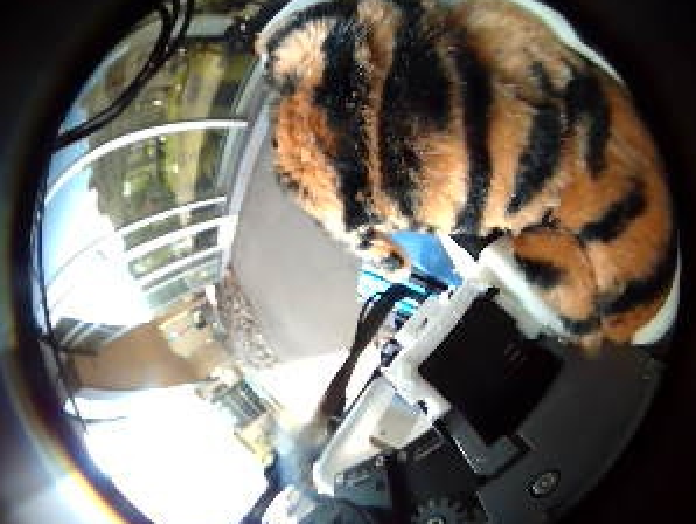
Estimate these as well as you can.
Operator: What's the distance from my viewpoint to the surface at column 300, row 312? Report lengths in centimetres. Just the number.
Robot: 233.6
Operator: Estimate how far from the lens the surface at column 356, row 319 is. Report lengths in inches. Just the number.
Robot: 67.2
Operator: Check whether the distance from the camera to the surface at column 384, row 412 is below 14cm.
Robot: no
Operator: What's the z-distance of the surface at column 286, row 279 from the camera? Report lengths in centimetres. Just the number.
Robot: 221.9
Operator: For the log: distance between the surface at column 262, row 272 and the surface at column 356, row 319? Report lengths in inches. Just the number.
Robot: 67.0
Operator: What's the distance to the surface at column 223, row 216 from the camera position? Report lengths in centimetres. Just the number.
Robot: 221.0
